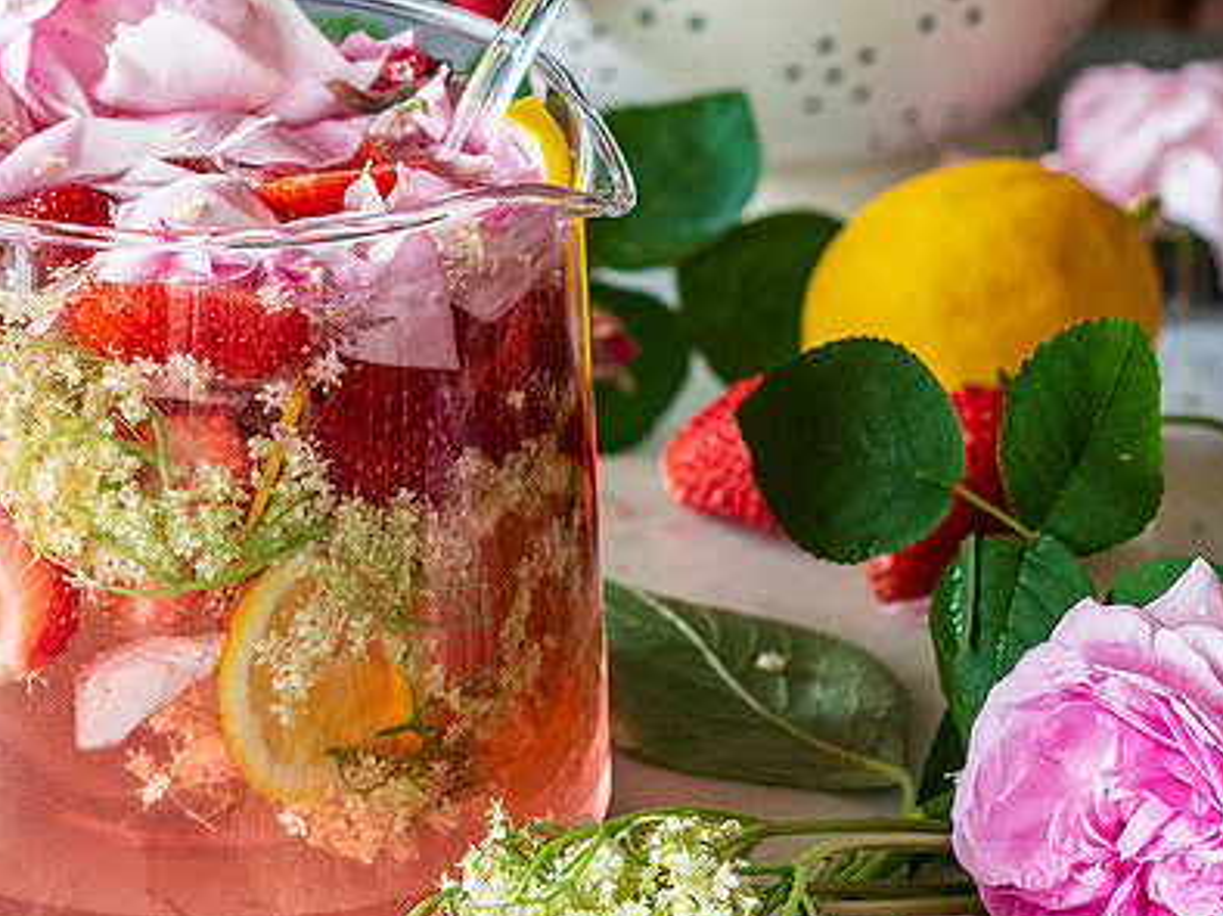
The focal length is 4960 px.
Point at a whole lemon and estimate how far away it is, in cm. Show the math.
Location: (979, 268)
Endpoints: (805, 290), (1150, 253)
Size in pixels = sqrt((1150 - 805)**2 + (290 - 253)**2) = 347 px
Physical size ~ 6.8 cm
Distance from the camera = focal length * physical size / size in pixels = 4960 * 6.8 / 347 = 97.2 cm
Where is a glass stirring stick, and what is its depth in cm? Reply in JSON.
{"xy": [538, 7], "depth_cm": 84.5}
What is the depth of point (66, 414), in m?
0.77
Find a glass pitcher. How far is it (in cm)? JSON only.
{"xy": [128, 523], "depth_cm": 76.9}
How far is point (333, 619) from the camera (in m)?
0.78
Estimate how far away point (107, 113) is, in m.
0.84
